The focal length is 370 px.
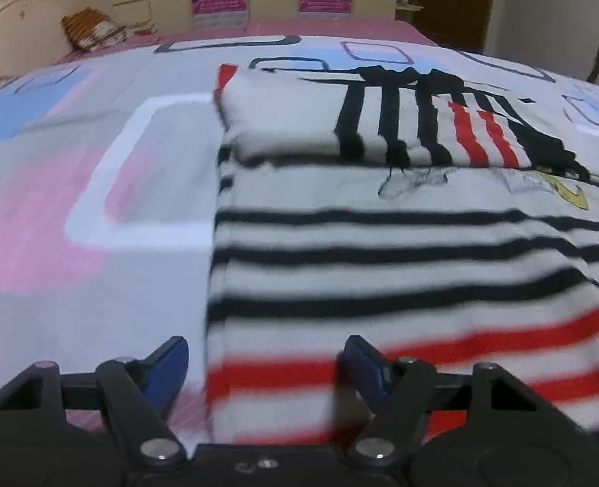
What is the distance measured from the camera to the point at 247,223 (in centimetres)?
21.6

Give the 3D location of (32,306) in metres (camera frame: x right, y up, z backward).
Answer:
(-0.152, -0.035, -0.166)

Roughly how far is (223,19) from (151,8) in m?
0.534

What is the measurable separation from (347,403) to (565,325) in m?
0.139

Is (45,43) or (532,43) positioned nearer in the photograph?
(45,43)

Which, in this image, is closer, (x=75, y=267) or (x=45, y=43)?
(x=75, y=267)

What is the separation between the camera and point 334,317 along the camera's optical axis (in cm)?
17.1

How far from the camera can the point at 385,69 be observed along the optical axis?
45.1 centimetres

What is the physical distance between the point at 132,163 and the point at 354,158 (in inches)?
6.93

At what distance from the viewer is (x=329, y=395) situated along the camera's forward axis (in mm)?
143

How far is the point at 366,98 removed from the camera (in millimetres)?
347

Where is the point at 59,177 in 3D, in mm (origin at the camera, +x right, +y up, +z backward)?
(-199, 57, -254)

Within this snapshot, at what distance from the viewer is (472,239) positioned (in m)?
0.218

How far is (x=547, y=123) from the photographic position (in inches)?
14.81

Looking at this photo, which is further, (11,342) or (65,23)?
(65,23)

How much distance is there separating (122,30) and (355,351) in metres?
2.150

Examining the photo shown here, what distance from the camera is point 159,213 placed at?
0.226 m

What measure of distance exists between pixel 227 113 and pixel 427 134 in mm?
178

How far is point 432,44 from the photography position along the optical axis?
5.058ft

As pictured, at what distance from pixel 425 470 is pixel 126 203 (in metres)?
0.240

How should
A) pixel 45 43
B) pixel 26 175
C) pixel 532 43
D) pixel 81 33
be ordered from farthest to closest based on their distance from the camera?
pixel 532 43, pixel 81 33, pixel 45 43, pixel 26 175

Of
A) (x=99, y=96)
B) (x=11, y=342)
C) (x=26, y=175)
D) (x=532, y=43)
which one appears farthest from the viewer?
(x=532, y=43)

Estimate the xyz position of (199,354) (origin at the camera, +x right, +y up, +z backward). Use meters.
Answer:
(-0.045, -0.050, -0.156)
